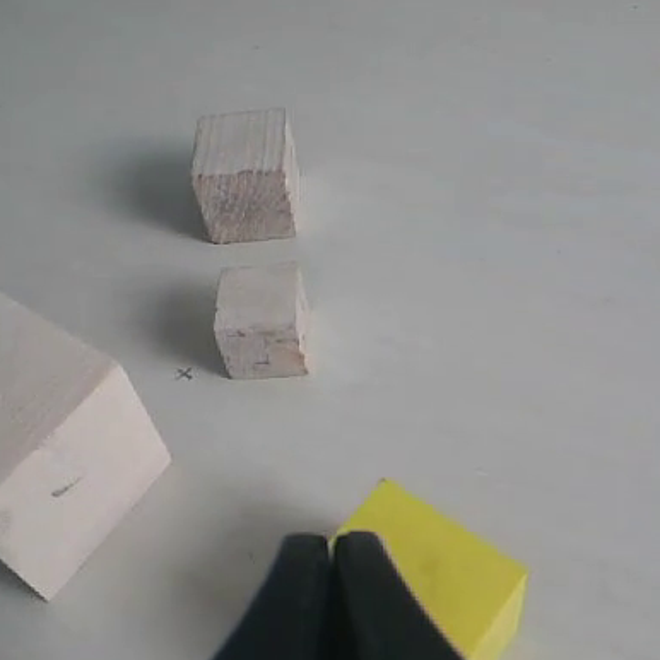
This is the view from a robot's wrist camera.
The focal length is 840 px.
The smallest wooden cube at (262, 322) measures 43 mm across.
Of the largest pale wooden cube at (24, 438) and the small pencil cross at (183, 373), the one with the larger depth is the small pencil cross.
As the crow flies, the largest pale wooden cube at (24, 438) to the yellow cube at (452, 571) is 162 mm.
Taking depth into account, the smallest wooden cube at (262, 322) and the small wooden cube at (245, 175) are 89 mm apart.
